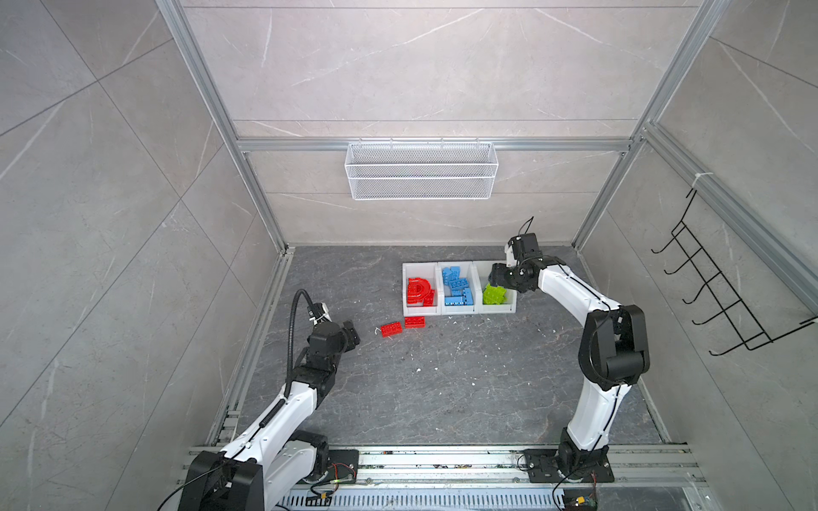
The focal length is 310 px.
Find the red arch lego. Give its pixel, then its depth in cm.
(419, 291), 103.5 cm
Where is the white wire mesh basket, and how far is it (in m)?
(397, 167), 0.925 m
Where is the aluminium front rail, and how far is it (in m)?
(387, 477), 0.743 m
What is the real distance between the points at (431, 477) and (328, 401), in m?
0.329
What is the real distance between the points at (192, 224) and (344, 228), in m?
0.508
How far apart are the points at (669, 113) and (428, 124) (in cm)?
65.5
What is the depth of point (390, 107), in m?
0.867
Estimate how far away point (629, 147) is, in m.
0.939
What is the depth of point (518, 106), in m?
0.869
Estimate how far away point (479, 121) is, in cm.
89.5
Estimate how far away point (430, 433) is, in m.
0.802
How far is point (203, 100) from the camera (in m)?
0.816
